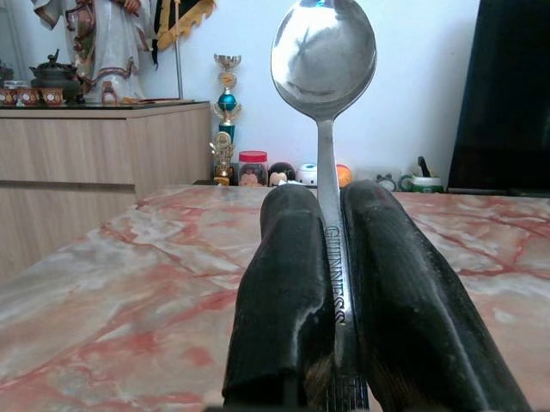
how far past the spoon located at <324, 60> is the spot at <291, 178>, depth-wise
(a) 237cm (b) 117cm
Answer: b
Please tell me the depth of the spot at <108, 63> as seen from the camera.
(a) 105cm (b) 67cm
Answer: a
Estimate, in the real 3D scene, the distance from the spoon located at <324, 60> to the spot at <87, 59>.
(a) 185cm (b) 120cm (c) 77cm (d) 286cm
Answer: b
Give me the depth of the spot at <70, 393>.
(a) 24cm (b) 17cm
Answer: a
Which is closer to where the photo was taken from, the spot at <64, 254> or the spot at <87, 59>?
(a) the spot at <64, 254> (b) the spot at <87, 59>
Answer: a
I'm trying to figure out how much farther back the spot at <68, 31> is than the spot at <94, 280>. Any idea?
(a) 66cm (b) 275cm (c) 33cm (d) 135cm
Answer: a
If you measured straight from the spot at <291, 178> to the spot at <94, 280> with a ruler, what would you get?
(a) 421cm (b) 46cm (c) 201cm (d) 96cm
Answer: d
